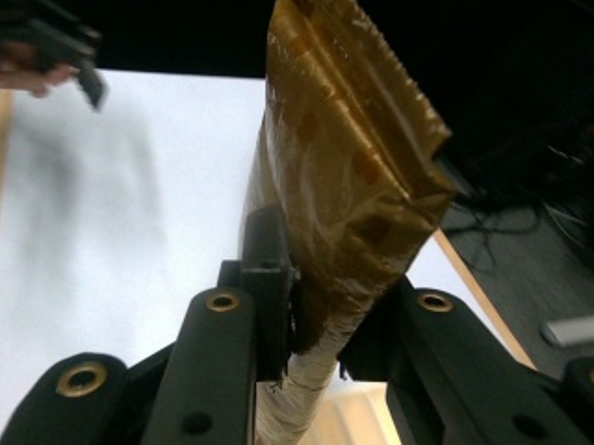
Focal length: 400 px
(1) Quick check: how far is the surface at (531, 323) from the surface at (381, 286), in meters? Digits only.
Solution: 1.586
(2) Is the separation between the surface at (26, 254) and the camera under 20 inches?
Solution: Yes.
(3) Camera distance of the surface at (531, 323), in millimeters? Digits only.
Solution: 1414
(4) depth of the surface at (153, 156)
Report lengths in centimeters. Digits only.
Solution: 49.1
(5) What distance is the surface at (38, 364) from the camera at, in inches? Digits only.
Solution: 11.9
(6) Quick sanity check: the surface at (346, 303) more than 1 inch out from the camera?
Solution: Yes.
